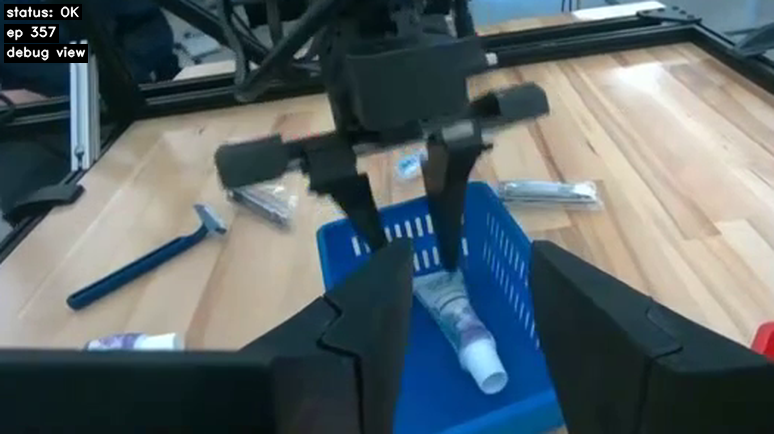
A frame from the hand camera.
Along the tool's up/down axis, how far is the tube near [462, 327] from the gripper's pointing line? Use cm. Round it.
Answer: down by 11 cm
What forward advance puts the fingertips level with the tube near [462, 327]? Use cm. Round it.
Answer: 12 cm
